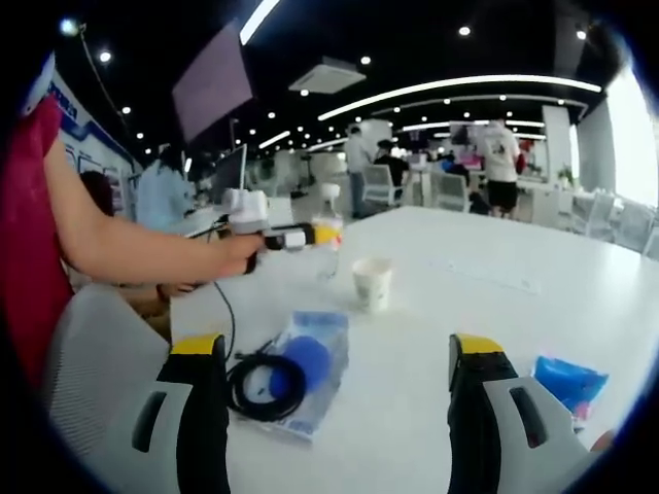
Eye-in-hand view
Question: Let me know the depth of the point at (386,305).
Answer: approx. 14.9 inches

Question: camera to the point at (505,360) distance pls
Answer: approx. 2.0 inches

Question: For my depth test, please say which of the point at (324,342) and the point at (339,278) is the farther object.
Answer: the point at (339,278)

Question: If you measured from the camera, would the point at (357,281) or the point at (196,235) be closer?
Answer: the point at (357,281)

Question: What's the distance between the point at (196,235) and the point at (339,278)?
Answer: approx. 18.0 inches

